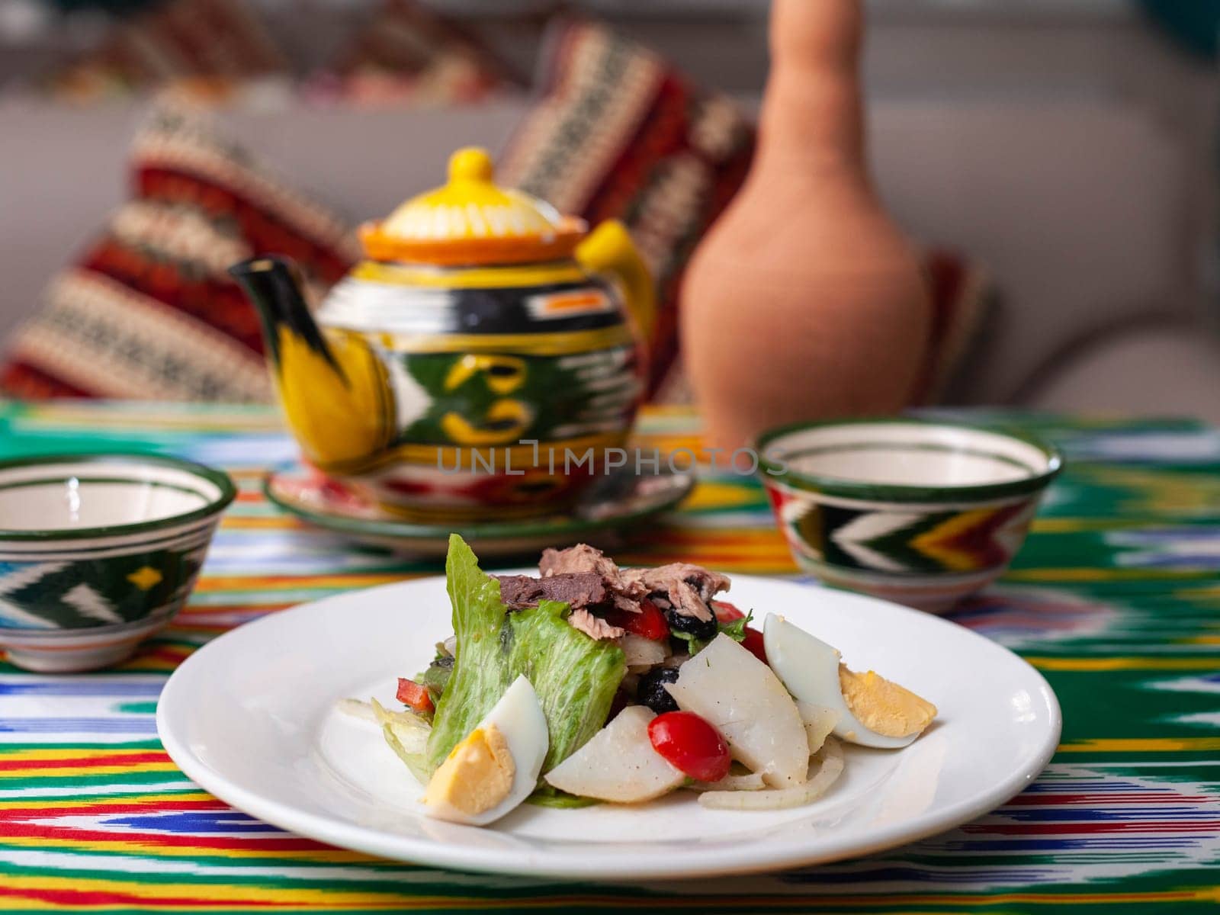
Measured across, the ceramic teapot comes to 15.1 centimeters.
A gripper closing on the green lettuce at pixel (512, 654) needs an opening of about 5.9 centimeters.
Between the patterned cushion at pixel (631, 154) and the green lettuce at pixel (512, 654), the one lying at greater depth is the patterned cushion.
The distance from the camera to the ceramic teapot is 77.5 centimeters.
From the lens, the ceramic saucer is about 74.8 centimeters away.
